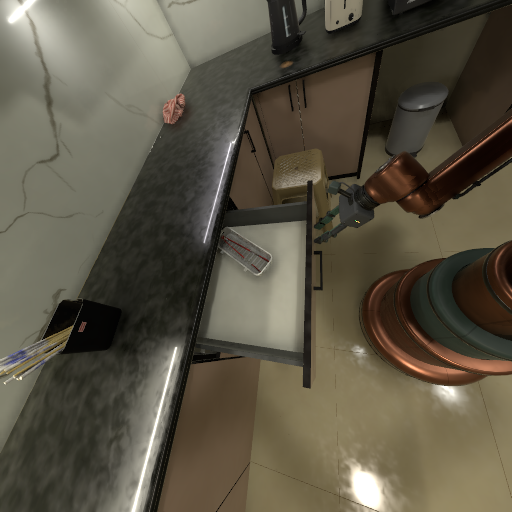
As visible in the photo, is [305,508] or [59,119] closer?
[59,119]

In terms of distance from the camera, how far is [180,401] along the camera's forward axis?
1.604 feet

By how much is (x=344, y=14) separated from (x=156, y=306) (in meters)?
1.56

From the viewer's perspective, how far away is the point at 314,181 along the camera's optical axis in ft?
3.43

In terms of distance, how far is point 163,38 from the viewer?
4.060 ft

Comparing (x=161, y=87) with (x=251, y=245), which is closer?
(x=251, y=245)

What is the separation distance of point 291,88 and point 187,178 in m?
0.78

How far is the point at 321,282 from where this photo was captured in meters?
0.58

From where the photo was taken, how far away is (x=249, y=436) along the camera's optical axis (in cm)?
94.8

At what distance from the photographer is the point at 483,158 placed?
0.33 metres

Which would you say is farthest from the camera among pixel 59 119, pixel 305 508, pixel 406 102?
pixel 406 102

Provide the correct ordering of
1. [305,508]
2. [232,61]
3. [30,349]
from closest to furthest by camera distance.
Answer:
1. [30,349]
2. [305,508]
3. [232,61]

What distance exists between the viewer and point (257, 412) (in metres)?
1.09

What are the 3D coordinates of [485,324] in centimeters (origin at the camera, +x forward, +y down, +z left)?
(45.3, 16.5, -55.3)

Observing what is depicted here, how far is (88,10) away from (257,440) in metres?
2.26

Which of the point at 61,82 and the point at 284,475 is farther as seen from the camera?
the point at 284,475

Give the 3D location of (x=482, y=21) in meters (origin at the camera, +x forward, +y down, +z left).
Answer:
(1.117, -1.396, -1.348)

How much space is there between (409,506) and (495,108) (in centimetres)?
203.2

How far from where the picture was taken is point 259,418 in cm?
107.1

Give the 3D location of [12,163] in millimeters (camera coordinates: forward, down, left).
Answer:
(626, -309, 812)

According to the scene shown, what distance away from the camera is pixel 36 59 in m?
0.68

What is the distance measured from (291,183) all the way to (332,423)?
1300mm

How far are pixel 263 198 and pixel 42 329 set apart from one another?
1197mm
